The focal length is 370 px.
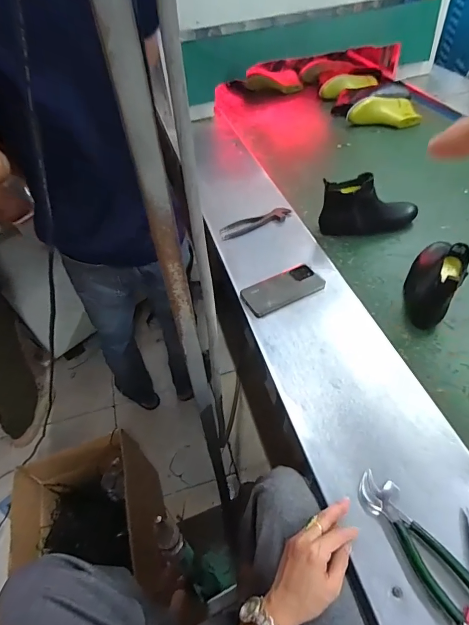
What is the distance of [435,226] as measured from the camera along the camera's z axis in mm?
953

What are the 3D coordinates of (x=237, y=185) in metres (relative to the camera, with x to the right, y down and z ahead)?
(0.008, -0.374, 1.089)

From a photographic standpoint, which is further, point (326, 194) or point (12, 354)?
point (12, 354)

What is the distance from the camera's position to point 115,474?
3.621ft

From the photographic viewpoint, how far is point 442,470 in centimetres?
54.0

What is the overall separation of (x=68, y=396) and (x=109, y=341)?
54.0cm

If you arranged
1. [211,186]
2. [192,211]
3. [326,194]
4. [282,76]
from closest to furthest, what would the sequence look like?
[192,211] < [326,194] < [211,186] < [282,76]

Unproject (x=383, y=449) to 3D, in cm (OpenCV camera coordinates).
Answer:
(22.8, 21.1, 57.0)

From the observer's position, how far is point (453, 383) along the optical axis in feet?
2.169

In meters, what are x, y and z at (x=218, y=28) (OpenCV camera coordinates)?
(-0.057, -0.973, 1.273)

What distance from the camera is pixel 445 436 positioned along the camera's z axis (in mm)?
569

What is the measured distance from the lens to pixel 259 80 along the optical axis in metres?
1.535

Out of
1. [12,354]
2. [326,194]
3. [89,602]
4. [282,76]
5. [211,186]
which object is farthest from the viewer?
[282,76]

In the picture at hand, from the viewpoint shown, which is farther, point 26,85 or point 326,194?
point 326,194

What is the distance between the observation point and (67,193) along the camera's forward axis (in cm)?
68.0

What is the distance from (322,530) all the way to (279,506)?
0.212ft

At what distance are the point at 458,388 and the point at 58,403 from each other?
1.388 metres

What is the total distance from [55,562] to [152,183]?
1.807ft

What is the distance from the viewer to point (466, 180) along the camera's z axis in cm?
103.6

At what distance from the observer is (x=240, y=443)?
55.23 inches

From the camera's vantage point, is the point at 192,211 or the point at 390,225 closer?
the point at 192,211

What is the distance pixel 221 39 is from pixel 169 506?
63.00 inches

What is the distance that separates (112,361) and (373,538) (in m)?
0.922
